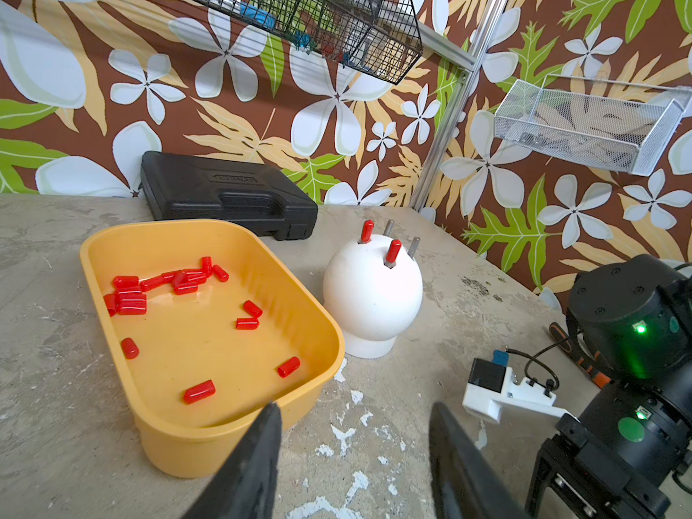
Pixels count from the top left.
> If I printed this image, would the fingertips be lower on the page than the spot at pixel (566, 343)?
Yes
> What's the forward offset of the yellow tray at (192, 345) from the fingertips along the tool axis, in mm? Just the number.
167
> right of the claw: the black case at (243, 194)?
No
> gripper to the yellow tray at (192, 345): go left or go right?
left
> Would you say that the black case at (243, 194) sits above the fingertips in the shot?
Yes
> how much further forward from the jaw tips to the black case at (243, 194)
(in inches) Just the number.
15.8
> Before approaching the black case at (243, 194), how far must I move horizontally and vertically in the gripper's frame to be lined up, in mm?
left by 175; down by 71
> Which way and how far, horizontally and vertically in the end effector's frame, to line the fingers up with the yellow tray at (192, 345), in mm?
left by 158; down by 133
